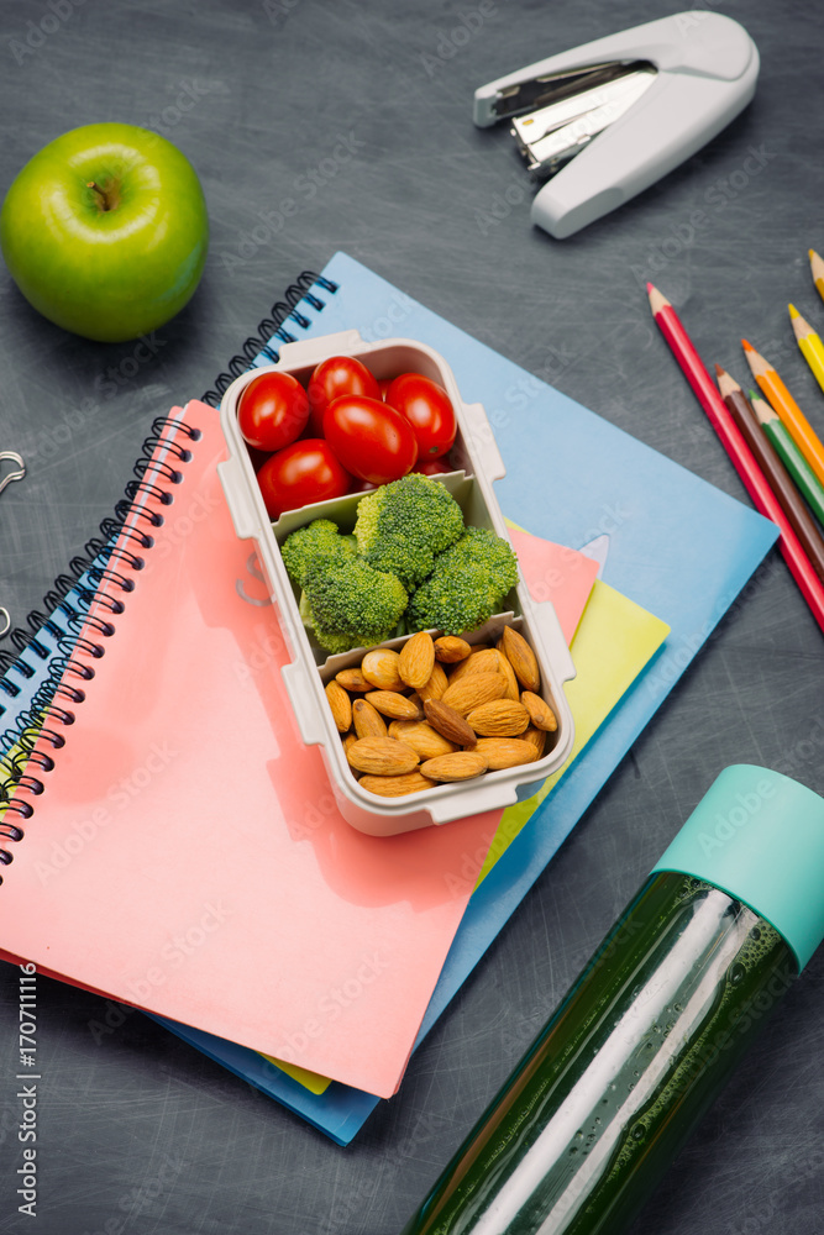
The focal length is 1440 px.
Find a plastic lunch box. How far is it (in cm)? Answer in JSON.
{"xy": [345, 513], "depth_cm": 51.9}
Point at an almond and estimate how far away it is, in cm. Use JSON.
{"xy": [397, 784], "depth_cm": 48.6}
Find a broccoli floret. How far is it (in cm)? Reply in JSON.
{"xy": [408, 526], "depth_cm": 49.4}
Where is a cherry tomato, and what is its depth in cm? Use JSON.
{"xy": [369, 439], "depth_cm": 49.5}
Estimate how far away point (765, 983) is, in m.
0.505
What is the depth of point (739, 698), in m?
0.578
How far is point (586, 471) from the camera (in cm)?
58.8
